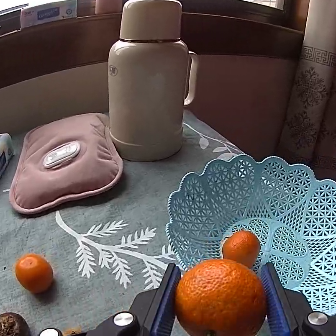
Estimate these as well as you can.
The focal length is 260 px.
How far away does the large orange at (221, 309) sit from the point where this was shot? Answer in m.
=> 0.080 metres.
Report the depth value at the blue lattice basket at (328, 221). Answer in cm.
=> 25.9 centimetres.
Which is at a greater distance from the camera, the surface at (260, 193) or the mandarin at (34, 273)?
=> The surface at (260, 193).
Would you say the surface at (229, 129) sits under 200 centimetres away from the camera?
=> Yes.
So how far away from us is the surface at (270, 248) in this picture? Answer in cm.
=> 25.5 centimetres.
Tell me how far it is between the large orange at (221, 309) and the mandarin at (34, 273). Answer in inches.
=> 7.9 inches.
